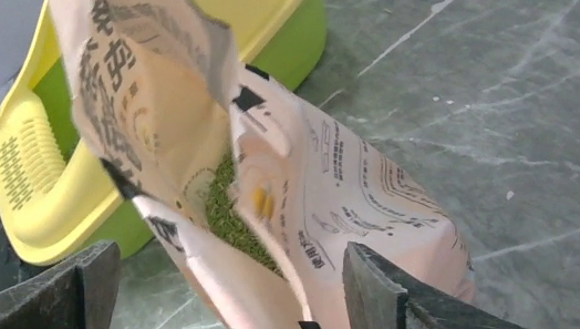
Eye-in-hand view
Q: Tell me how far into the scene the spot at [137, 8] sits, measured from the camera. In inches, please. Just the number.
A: 5.3
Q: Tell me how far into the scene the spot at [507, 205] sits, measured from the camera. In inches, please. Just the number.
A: 11.7
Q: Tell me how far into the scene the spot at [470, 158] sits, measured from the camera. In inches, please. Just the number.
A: 12.8
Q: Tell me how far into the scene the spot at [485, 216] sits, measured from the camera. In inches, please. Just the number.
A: 11.8
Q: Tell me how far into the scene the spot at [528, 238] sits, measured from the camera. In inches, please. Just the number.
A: 11.1
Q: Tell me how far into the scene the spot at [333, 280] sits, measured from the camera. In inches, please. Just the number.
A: 6.3
